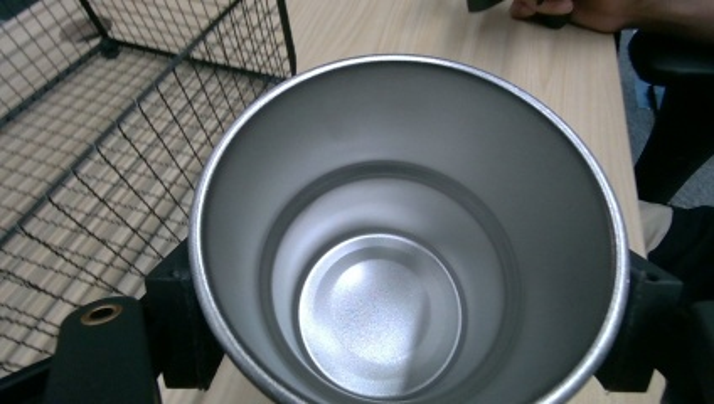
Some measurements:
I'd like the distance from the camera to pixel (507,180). around 8.4 centimetres
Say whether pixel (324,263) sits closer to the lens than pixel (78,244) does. yep
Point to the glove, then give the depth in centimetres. not in this picture
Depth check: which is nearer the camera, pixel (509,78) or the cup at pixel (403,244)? the cup at pixel (403,244)
